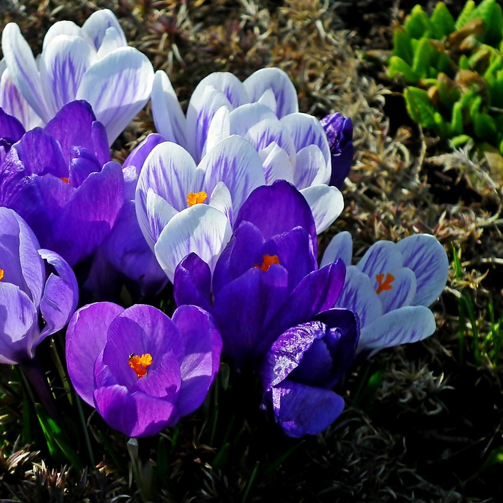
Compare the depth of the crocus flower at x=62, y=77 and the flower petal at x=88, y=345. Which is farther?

the crocus flower

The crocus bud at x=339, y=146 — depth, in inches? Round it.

17 in

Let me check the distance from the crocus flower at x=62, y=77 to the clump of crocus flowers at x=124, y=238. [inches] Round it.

3 in

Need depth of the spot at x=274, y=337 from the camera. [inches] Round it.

15 in

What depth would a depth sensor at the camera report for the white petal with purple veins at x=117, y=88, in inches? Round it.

17 in

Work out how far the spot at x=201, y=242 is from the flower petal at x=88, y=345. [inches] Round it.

2 in

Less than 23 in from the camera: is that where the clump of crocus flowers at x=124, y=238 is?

yes

